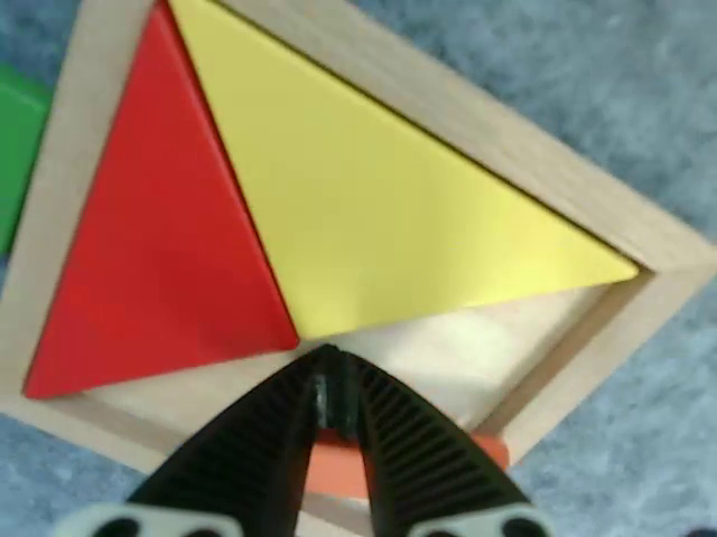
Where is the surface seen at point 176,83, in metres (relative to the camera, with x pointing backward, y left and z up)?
(-0.084, 0.032, 0.031)

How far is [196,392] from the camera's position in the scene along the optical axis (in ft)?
0.412

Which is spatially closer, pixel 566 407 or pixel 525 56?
pixel 525 56

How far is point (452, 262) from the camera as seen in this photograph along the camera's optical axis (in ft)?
0.318

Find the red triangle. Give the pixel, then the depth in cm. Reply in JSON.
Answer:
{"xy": [158, 257], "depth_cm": 9.9}

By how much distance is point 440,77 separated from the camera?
82mm

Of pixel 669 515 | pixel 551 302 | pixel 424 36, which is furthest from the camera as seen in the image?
pixel 669 515

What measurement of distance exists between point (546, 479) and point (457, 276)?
0.241 feet

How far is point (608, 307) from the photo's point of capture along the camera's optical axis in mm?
105

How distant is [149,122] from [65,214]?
2.7 centimetres

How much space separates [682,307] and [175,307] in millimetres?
108

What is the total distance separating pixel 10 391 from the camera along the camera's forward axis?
0.119 meters

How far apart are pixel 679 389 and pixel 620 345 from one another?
0.029 metres

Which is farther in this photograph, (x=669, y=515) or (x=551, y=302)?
(x=669, y=515)

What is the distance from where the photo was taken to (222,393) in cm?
12.5

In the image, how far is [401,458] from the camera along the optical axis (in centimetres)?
9.0

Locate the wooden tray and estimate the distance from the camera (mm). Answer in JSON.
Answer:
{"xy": [471, 128], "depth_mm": 86}

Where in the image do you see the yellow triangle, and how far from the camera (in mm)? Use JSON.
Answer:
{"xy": [370, 214], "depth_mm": 93}

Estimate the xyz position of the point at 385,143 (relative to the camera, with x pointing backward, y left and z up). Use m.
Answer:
(-0.087, -0.002, 0.022)

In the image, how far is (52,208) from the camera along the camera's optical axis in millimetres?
96
